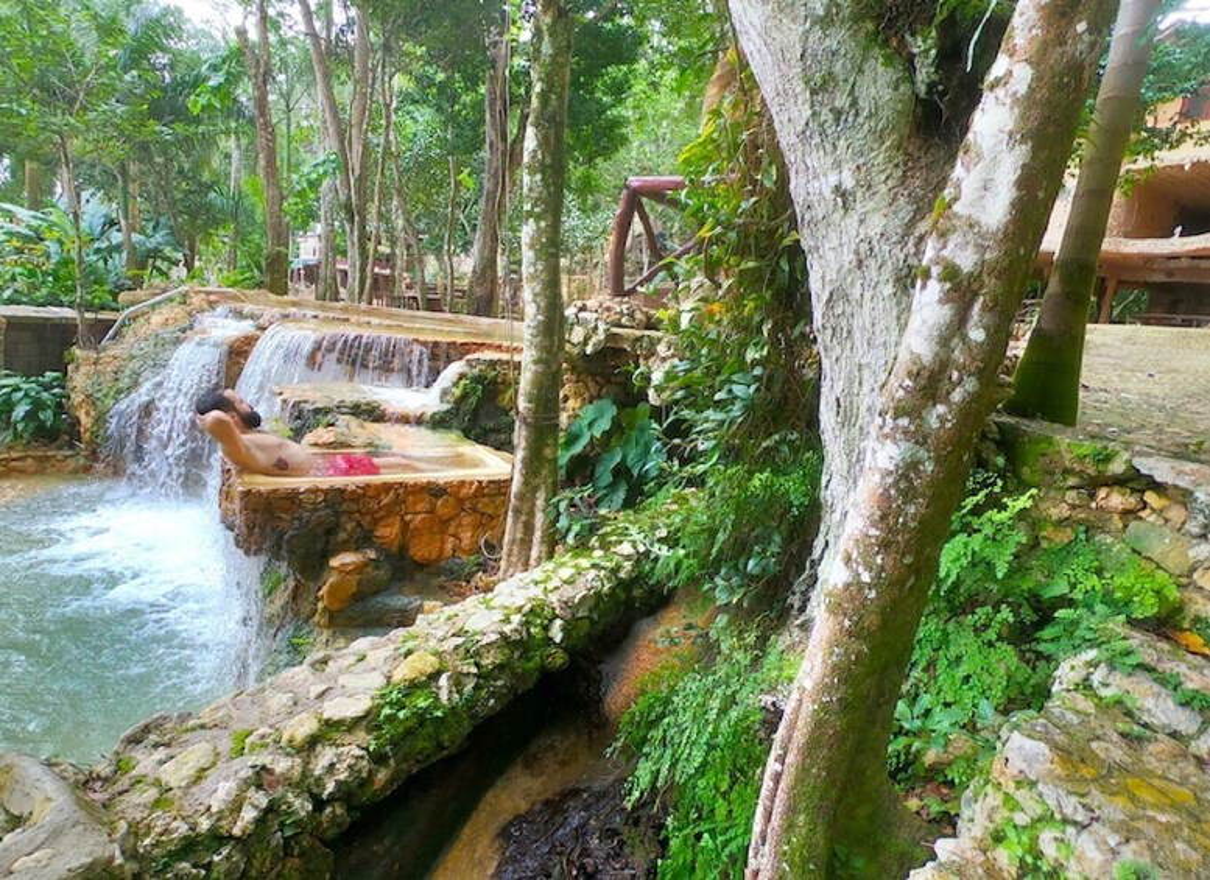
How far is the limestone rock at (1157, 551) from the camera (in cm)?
217.7
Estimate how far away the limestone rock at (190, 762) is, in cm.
252.5
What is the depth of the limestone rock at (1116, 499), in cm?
231.1
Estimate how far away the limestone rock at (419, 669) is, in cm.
301.4
